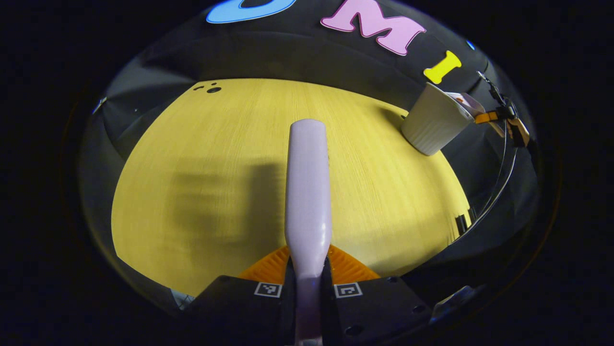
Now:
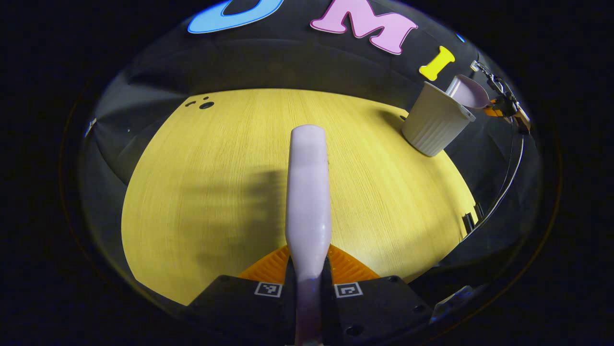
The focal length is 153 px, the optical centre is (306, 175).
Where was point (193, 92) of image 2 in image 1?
[202, 77]
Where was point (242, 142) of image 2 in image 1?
[243, 130]
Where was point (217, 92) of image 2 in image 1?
[225, 79]
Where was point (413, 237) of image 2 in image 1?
[406, 234]
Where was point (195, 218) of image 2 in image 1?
[190, 200]
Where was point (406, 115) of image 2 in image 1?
[405, 114]
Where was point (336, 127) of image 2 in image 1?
[337, 121]
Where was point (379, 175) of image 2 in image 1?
[375, 170]
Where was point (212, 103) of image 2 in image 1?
[219, 88]
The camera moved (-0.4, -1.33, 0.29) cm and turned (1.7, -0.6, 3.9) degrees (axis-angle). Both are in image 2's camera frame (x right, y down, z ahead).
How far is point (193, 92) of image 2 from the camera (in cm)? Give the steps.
Match in image 1: (202, 77)
Lens distortion: too large to triangulate
Depth by eye ≈ 41.5 cm
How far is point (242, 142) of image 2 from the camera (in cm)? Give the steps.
Match in image 1: (243, 130)
Lens distortion: too large to triangulate
Depth by eye ≈ 29.8 cm
